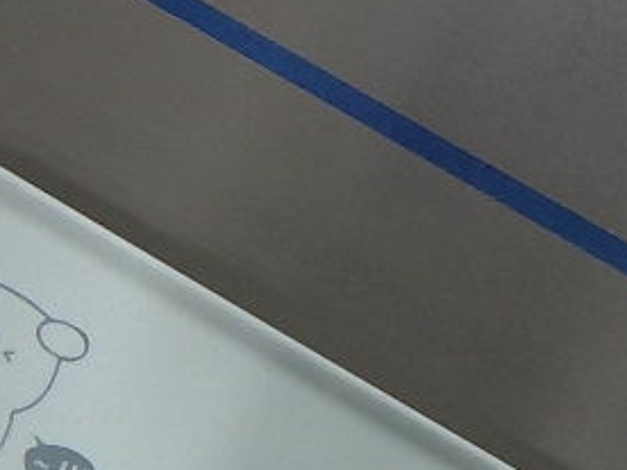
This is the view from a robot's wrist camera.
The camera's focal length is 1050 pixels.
How far away does the spot at pixel 23,448 sit from the point where this was shot?
Estimated at 15.2 inches.
Quick sanity check: the spot at pixel 387,314 more than 25 inches out from the camera?
no
Find the depth of the spot at pixel 291,101.
That's 15.0 inches.
How far does the camera sit from the spot at pixel 89,157?
15.3 inches or so.
Tell me how far into the scene the spot at pixel 289,296 sits, measured from the camera.
The spot at pixel 289,296 sits about 14.9 inches away.
Distance between the spot at pixel 387,314 and the spot at pixel 89,157 please
Close to 4.8 inches.
What is the direct line distance between the spot at pixel 600,366 and the spot at pixel 291,101?
Best guess: 5.7 inches.
